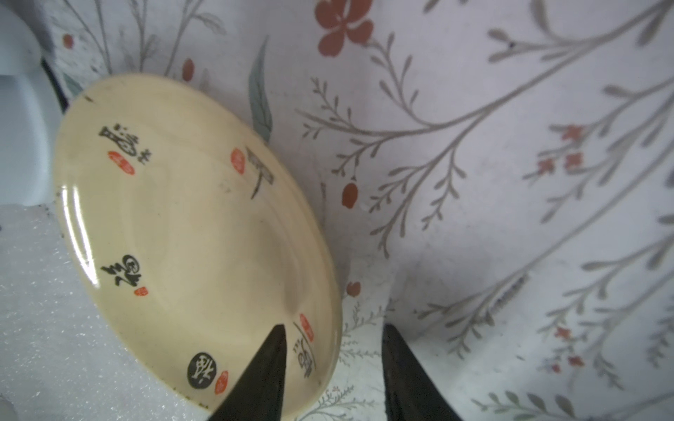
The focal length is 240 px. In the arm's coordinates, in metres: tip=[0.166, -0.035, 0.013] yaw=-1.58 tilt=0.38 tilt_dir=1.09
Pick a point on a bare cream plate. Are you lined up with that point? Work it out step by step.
Bare cream plate: pixel (188, 221)
Spot straight below the gripper: (335, 340)
Error right in the picture ~ -0.076 m
Error up in the picture ~ 0.036 m
Picture right, in the arm's axes = (cos(yaw), sin(yaw)) = (cos(-1.58), sin(-1.58)) = (-0.009, -1.000)
Picture up, in the arm's axes = (-sin(yaw), cos(yaw)) = (1.000, -0.009)
Move = error right * picture right + error up * picture up = -0.076 * (-0.009, -1.000) + 0.036 * (1.000, -0.009) = (0.037, 0.076) m
New position = tip + move = (0.166, -0.035) + (0.037, 0.076) = (0.203, 0.041) m
Distance to move = sqrt(0.037**2 + 0.076**2) = 0.085 m
Lined up (within 0.02 m)? 0.085 >= 0.02, so no
